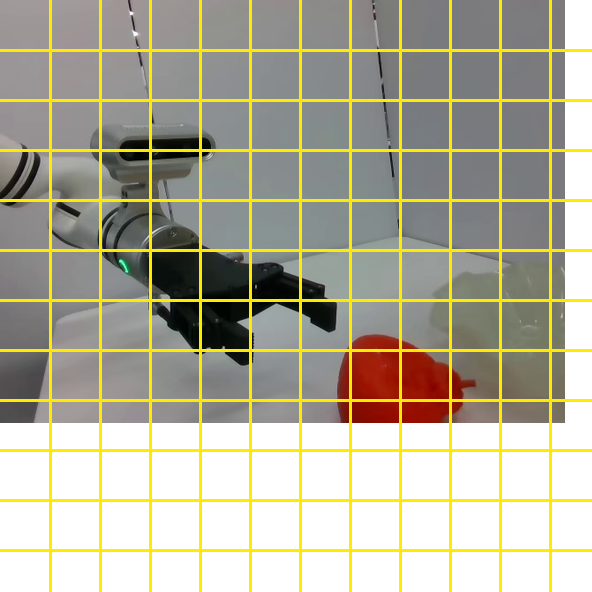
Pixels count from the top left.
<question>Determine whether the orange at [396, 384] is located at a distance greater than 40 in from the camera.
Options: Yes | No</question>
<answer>No</answer>
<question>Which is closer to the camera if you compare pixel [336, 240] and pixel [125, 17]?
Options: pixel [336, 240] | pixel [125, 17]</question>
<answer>pixel [125, 17]</answer>
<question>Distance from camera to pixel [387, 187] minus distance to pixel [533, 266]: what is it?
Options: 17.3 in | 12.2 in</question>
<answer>17.3 in</answer>
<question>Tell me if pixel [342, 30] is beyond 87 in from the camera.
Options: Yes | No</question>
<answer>No</answer>
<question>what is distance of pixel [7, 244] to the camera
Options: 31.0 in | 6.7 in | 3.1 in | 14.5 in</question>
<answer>31.0 in</answer>
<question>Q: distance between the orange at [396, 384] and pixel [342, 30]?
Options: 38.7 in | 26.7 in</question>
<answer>26.7 in</answer>
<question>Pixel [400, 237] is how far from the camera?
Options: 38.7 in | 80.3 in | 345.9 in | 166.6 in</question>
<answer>38.7 in</answer>
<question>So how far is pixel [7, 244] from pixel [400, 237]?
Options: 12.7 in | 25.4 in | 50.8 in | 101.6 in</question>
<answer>25.4 in</answer>
